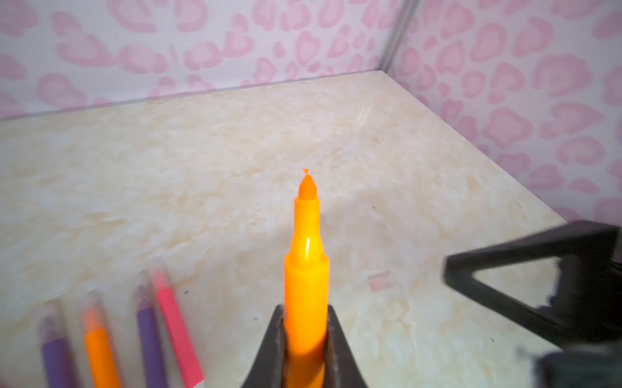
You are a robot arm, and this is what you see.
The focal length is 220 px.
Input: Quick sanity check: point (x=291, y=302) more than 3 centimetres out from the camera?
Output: Yes
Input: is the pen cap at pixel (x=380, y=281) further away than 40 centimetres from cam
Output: No
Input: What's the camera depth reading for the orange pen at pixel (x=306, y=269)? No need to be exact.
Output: 7 centimetres
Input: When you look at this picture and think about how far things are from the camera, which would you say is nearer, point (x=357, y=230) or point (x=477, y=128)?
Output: Point (x=357, y=230)
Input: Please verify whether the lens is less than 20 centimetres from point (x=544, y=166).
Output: No
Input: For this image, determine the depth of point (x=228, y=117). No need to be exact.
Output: 43 centimetres
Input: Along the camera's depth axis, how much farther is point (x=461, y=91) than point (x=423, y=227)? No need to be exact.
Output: 21 centimetres
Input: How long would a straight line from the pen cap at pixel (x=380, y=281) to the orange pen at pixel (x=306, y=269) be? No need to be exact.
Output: 26 centimetres
